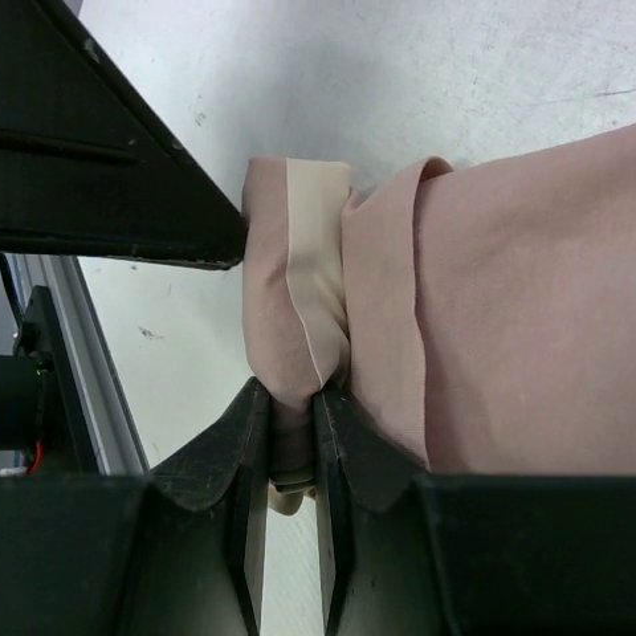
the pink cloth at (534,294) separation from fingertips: 3 inches.
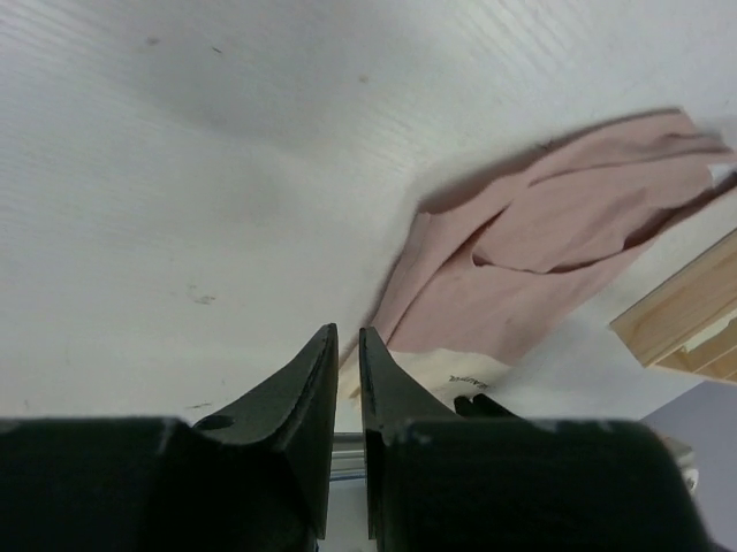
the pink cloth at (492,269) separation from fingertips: 6 inches.
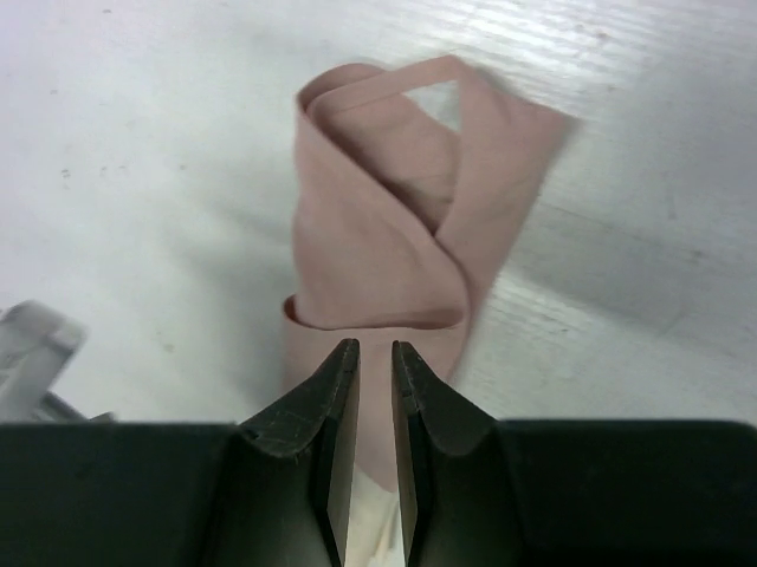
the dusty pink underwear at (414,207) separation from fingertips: 3 inches.
